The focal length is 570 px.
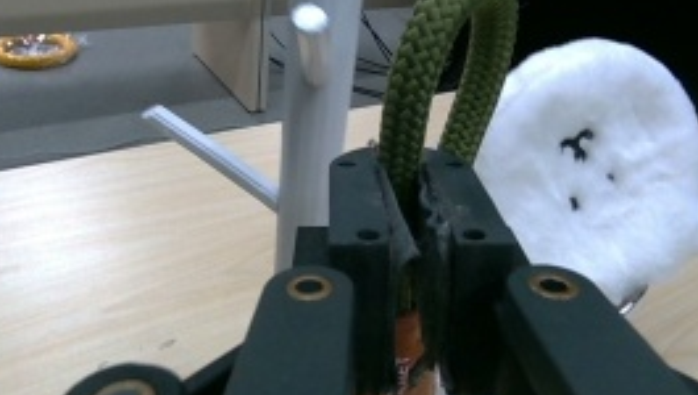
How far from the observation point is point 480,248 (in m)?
0.08

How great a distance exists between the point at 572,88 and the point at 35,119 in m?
1.82

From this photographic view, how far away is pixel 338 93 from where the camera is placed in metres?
0.17

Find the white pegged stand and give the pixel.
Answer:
(325,25)

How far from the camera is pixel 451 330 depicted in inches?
3.32

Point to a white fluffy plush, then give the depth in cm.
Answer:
(593, 156), 28.5 cm

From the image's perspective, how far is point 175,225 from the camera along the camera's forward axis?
0.39 m

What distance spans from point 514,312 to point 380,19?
2.23 meters

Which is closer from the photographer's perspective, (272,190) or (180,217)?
(272,190)

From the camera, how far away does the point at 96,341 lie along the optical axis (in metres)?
0.31

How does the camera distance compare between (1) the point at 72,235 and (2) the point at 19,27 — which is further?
(2) the point at 19,27

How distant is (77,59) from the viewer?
6.908ft

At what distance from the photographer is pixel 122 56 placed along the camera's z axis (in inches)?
85.34

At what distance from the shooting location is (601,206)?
0.29 metres

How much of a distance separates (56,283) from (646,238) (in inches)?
12.80

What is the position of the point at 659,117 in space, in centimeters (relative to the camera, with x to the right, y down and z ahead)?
(16.2, -4.2, 29.3)

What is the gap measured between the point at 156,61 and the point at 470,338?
2.28m

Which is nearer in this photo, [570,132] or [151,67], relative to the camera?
[570,132]

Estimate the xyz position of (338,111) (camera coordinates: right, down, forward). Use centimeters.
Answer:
(-0.3, -2.6, 17.1)
